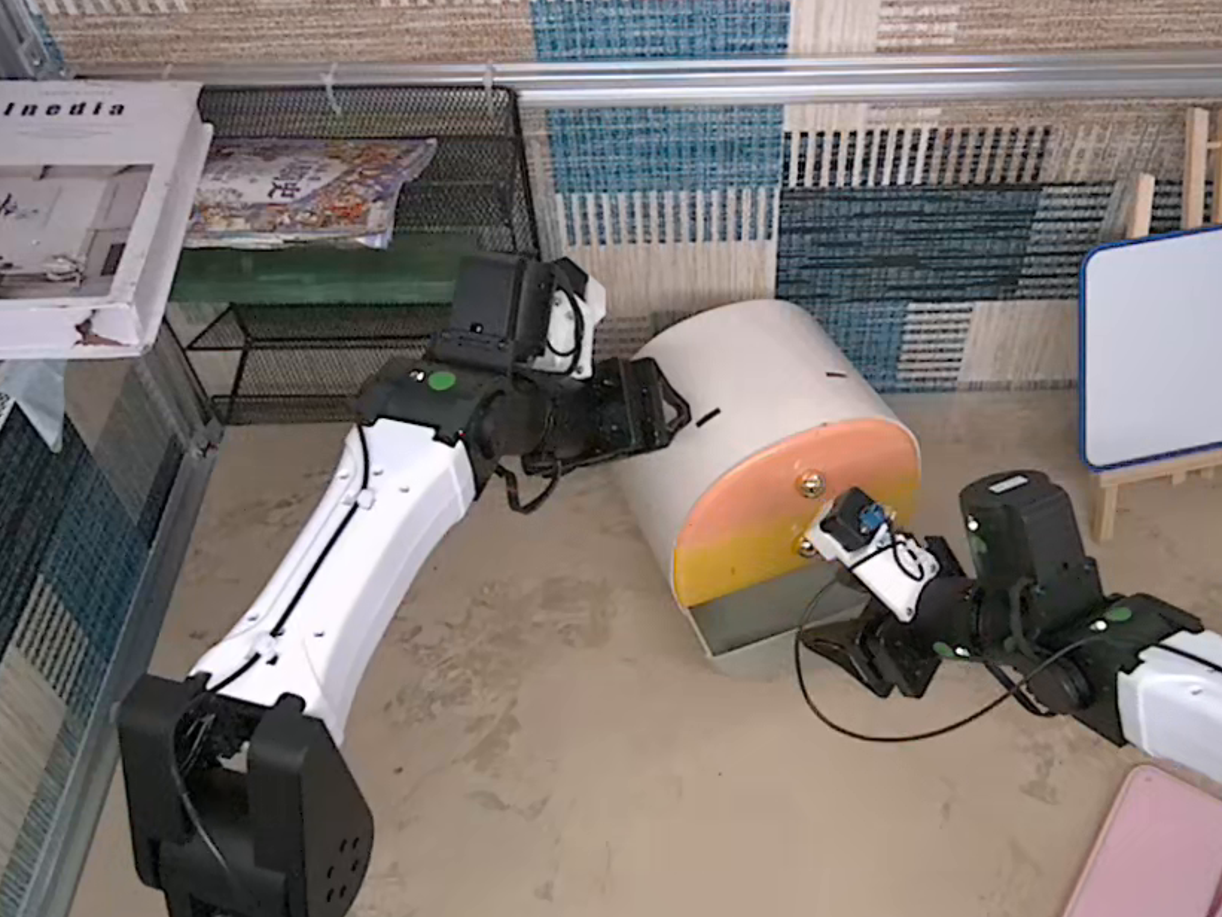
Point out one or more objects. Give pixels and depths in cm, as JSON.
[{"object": "white Inedia box", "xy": [52, 222], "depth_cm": 76.2}, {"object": "colourful picture book", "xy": [265, 191], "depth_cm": 85.9}, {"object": "white board on easel", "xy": [1219, 337], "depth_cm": 101.9}, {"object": "black wire shelf", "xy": [271, 334], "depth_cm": 117.9}]
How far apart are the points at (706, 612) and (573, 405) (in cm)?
26.7
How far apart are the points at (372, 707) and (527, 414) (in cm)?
43.3
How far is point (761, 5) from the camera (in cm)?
92.7
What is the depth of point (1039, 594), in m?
0.677
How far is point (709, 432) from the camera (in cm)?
89.2
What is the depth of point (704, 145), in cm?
103.8
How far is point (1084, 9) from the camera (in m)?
0.938
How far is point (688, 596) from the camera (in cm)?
94.4
